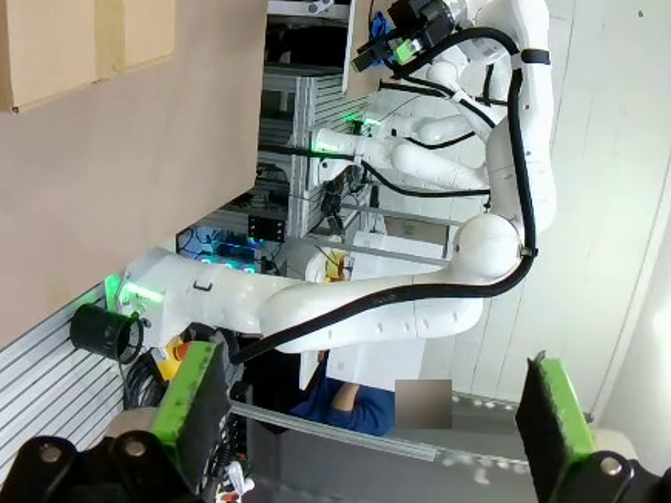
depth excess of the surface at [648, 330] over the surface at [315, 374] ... 0.48 m.
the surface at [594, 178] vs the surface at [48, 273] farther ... The surface at [594, 178].
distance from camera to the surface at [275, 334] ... 0.91 m.
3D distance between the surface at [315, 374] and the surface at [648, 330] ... 2.03 m.
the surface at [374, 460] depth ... 3.08 m.
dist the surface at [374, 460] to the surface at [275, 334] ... 2.45 m.
